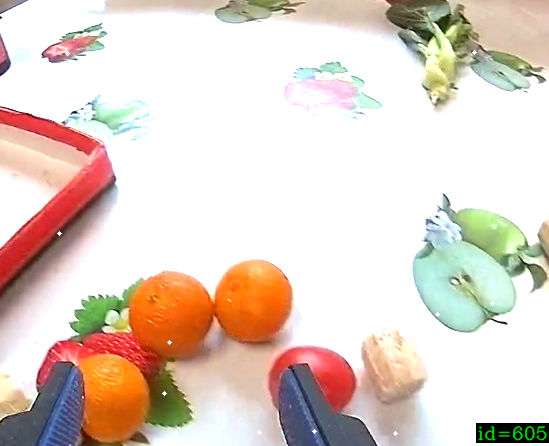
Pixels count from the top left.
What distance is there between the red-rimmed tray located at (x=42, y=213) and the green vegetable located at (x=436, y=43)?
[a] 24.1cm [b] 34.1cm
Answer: [b]
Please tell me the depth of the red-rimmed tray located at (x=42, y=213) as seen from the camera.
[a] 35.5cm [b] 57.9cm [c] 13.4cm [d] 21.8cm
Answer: [d]
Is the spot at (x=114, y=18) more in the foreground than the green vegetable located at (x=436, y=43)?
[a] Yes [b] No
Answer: [b]
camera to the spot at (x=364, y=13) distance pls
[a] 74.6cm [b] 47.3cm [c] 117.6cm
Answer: [b]
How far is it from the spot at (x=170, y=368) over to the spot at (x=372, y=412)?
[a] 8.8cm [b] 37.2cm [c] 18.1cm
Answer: [a]
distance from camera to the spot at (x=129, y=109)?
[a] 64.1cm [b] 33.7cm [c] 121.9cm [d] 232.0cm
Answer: [b]
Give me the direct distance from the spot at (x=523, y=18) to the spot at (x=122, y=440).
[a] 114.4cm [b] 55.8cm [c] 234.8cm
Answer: [b]
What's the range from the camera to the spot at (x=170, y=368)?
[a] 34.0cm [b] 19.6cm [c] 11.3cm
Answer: [b]
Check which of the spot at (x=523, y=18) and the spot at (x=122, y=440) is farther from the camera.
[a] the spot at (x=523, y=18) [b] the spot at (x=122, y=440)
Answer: [a]
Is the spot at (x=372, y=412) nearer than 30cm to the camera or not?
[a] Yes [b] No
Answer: [a]
